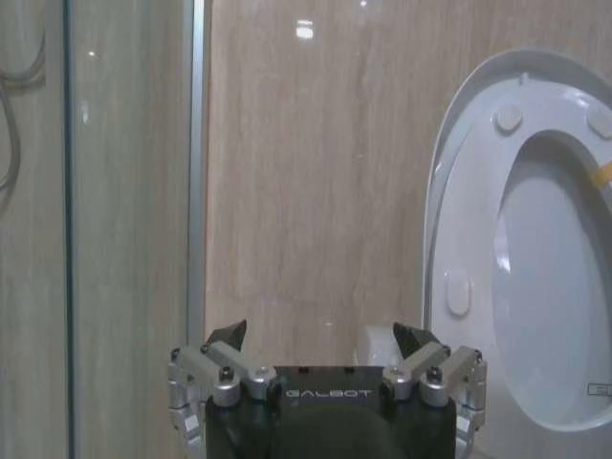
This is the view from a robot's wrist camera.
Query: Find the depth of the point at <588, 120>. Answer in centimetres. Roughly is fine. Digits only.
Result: 43
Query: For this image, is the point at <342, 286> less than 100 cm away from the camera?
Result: Yes
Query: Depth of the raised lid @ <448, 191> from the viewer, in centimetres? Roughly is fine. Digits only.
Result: 42
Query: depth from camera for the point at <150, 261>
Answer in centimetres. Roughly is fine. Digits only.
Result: 70
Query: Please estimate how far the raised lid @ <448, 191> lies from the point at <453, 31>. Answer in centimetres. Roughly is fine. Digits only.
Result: 47
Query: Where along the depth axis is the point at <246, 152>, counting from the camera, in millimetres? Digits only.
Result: 736
